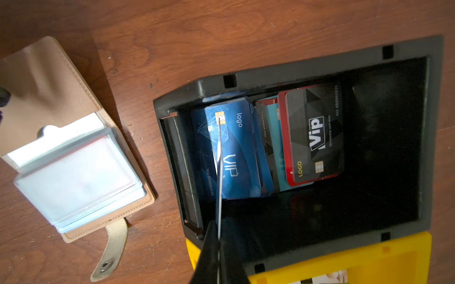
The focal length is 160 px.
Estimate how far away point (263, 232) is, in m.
0.12
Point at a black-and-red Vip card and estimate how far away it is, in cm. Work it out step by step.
Pixel: (310, 105)
Edges: (308, 86), (318, 179)
Span in pixels = √((318 − 308)² + (179 − 86)²) = 94 px
Real span ≈ 8.7 cm
Depth = focal length × real span / span in pixels = 160 × 8.7 / 94 = 14.8 cm
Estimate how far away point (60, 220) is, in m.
0.16
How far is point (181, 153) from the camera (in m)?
0.12
